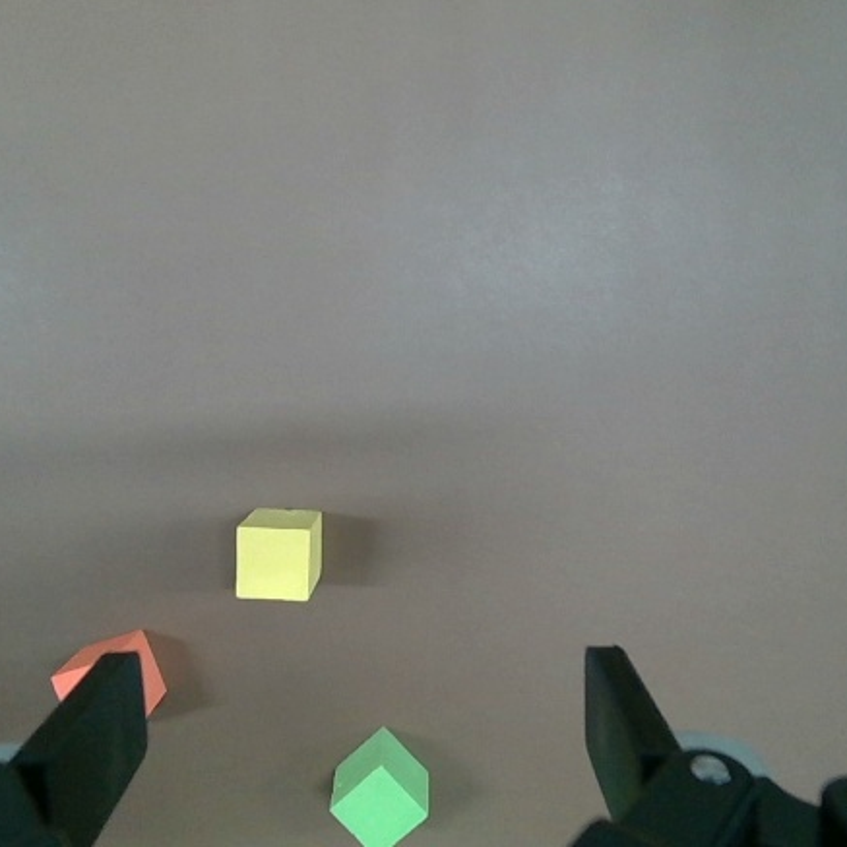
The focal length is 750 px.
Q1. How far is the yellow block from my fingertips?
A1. roughly 44.7 centimetres

